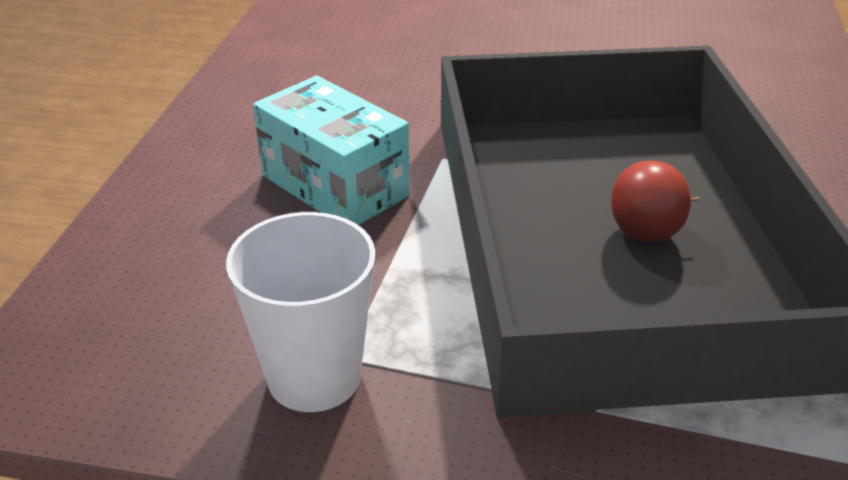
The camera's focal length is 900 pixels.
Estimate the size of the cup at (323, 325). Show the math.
Real span ≈ 12.9 cm
Endpoints: (285, 215), (349, 397)
Span in pixels = √((349 − 285)² + (397 − 215)²) = 193 px
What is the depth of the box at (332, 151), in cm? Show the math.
Real span ≈ 15.0 cm
Endpoints: (254, 111), (409, 190)
Span in pixels = √((409 − 254)² + (190 − 111)²) = 174 px
Distance from the camera = focal length × real span / span in pixels = 900 × 15.0 / 174 = 77.6 cm
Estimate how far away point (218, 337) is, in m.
0.663
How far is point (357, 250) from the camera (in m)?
0.591
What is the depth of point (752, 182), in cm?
77.3
